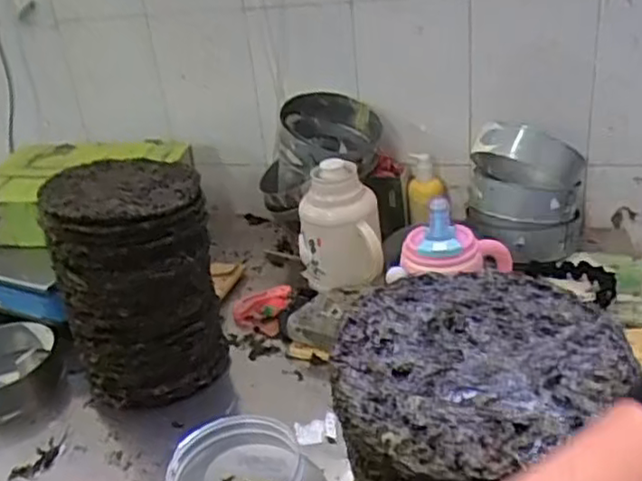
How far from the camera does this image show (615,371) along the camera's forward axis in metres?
0.455

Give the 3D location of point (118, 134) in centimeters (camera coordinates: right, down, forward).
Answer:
(-39.6, -20.8, 134.1)

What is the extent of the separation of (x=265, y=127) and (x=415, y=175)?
0.919 ft

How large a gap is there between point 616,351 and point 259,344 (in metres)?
0.640

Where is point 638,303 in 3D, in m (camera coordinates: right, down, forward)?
(0.446, 0.088, 0.960)

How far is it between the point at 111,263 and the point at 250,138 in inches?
19.26

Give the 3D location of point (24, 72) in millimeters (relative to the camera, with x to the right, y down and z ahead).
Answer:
(-560, -317, 1292)

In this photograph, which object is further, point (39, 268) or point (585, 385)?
point (39, 268)

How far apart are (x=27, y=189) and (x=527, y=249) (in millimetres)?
815

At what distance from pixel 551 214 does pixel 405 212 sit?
268 mm

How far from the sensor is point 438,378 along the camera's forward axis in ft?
1.536

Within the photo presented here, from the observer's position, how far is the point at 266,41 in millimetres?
1172

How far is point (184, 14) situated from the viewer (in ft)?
3.756

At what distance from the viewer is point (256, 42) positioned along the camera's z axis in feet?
3.848

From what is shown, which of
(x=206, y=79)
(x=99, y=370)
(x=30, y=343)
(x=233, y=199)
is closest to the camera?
(x=99, y=370)

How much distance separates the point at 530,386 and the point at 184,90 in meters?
0.947

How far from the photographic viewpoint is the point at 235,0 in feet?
3.757

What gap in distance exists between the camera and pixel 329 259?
107.3 centimetres

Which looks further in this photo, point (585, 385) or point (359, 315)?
point (359, 315)

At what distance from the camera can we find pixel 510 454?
41.4 centimetres

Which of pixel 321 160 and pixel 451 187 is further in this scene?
pixel 451 187

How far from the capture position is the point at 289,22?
3.689 feet

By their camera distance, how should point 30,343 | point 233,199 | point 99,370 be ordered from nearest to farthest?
1. point 99,370
2. point 30,343
3. point 233,199
